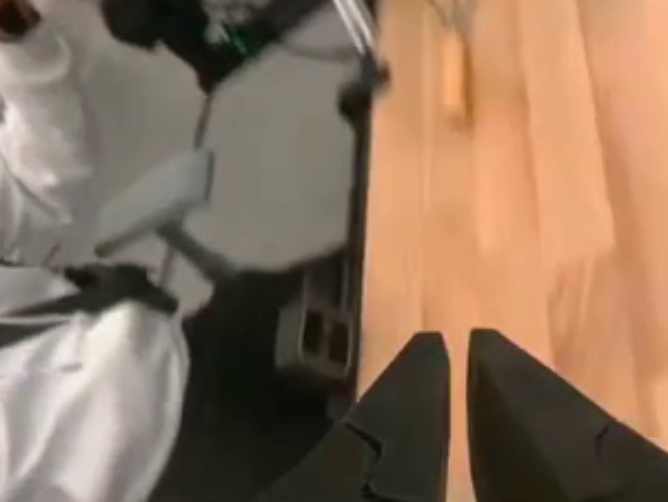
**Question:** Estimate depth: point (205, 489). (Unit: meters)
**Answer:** 0.829

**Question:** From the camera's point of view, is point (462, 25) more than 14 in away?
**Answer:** yes

